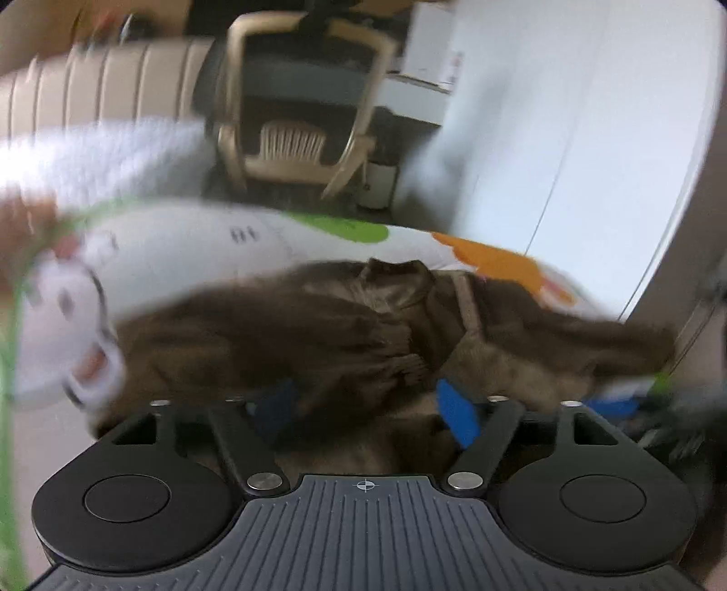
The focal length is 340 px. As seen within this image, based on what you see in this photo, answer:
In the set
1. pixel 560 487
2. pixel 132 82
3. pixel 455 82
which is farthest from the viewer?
pixel 455 82

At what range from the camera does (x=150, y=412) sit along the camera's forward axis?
7.6cm

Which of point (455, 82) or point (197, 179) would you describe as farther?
point (455, 82)

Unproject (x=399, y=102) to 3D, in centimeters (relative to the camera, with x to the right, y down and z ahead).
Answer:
(15.5, -87.5, 130.0)

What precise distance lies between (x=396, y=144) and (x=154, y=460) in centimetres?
206.4

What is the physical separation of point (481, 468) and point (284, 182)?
3.323 ft

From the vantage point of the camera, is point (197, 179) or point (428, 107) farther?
point (428, 107)

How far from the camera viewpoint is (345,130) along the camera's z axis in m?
0.944

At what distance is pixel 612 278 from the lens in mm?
618

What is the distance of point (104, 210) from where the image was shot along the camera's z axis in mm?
316

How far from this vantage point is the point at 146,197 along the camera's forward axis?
18.27 inches

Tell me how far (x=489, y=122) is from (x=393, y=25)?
37.67 inches

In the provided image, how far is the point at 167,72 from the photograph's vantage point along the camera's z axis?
90.9cm

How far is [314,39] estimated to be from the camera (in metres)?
0.699

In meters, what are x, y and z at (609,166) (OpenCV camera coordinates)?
(0.582, -0.315, 0.591)

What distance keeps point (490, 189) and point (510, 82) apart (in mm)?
416

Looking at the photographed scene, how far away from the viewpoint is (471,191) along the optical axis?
3.984 feet

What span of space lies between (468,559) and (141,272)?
0.299 meters

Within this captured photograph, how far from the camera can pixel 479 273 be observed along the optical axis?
35.8 cm

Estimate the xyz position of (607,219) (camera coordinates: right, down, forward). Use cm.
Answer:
(57.1, -18.7, 62.0)

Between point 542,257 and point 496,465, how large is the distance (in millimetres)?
940

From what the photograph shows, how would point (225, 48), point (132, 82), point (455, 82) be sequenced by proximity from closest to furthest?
point (225, 48), point (132, 82), point (455, 82)

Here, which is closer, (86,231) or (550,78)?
(86,231)
